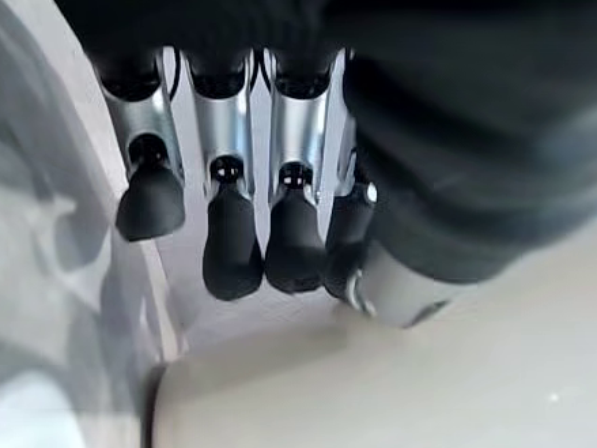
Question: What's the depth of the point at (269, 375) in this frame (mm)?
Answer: I'd estimate 122 millimetres.

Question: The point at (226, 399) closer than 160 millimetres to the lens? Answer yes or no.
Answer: yes

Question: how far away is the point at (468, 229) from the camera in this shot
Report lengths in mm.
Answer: 73 millimetres, roughly.

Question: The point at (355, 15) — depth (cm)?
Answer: Around 6.0 centimetres.

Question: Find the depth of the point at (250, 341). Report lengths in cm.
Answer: 13.0 centimetres from the camera.

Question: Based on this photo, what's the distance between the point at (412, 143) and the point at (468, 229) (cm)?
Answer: 1.8 centimetres

